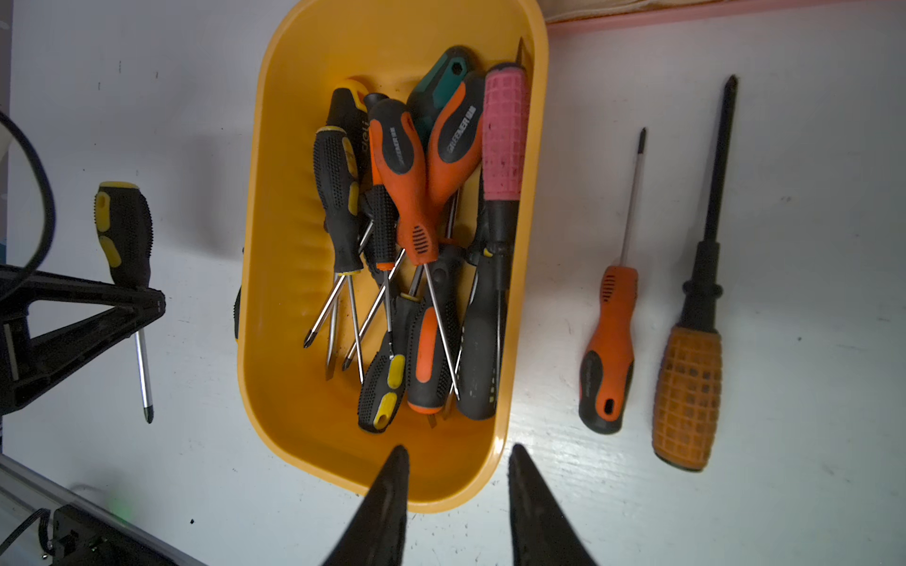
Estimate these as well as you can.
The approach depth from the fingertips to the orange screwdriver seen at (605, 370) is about 7 cm.
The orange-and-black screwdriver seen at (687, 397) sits 13 cm from the gripper's fingertips.
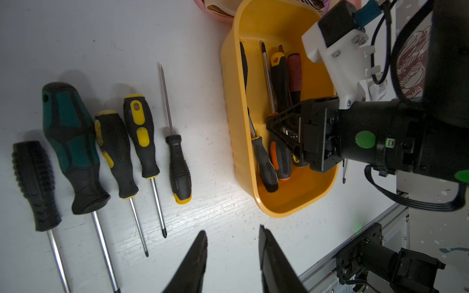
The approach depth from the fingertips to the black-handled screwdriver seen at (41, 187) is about 5 cm.
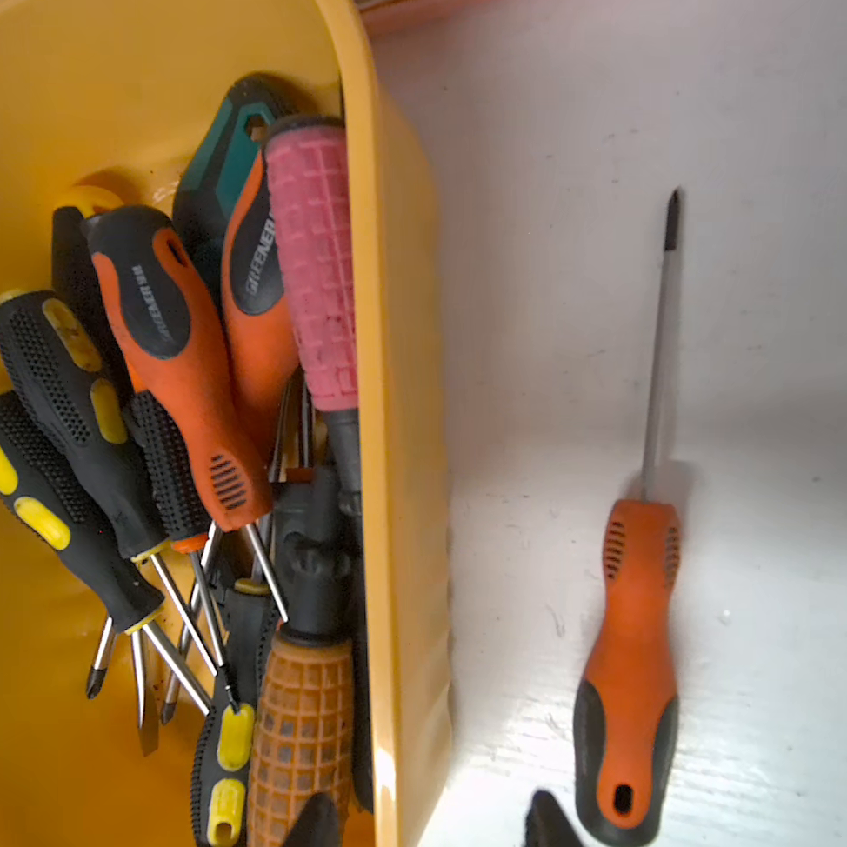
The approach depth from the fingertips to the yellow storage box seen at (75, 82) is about 15 cm.
